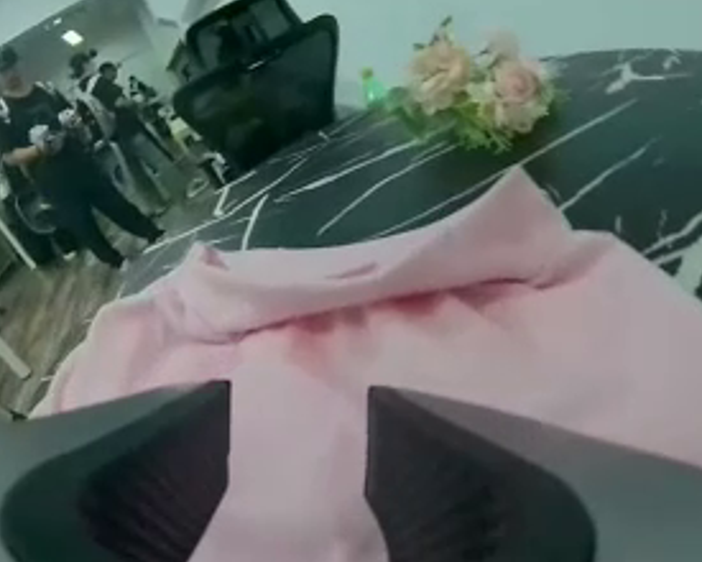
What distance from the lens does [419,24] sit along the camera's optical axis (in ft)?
3.250

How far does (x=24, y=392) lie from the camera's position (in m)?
1.662

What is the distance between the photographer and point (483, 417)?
0.305 feet

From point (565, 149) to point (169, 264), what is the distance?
0.425m

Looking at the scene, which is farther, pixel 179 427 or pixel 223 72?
pixel 223 72

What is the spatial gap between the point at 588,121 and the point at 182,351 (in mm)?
395

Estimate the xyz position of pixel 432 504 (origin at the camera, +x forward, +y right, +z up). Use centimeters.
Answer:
(9.3, 2.1, -5.6)

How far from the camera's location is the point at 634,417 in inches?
5.41

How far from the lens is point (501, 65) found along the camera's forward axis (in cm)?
31.7

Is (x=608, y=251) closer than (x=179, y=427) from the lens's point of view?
No

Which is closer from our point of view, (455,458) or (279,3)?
(455,458)

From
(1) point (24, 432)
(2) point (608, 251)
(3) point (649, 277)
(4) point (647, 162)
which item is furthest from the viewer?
(4) point (647, 162)

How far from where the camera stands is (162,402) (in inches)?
3.57

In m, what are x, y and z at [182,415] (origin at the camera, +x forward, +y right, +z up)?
(0.089, -0.040, -0.034)

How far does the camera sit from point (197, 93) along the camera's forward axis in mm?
859

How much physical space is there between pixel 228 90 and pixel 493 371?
977 millimetres

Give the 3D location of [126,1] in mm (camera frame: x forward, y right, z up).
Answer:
(2965, -2379, 2902)

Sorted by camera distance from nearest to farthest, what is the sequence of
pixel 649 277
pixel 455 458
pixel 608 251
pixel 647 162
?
pixel 455 458
pixel 649 277
pixel 608 251
pixel 647 162

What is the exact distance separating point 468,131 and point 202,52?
82.2 centimetres

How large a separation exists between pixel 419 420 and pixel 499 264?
12.2 centimetres

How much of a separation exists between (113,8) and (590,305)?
4.754 metres

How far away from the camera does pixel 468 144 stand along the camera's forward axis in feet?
1.184

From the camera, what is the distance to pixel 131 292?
1.335 ft
